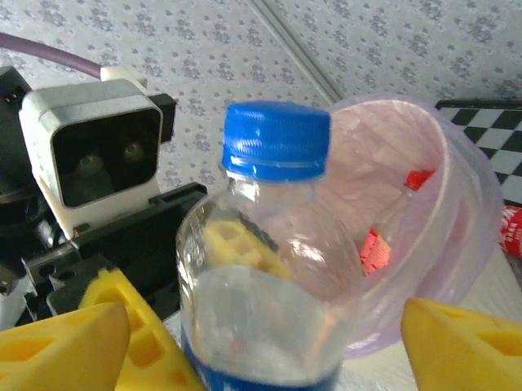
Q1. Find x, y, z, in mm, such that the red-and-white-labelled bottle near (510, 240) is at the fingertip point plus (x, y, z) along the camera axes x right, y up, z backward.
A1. (310, -21, -302)

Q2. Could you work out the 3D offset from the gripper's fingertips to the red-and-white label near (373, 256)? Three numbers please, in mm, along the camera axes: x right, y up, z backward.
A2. (124, -32, -261)

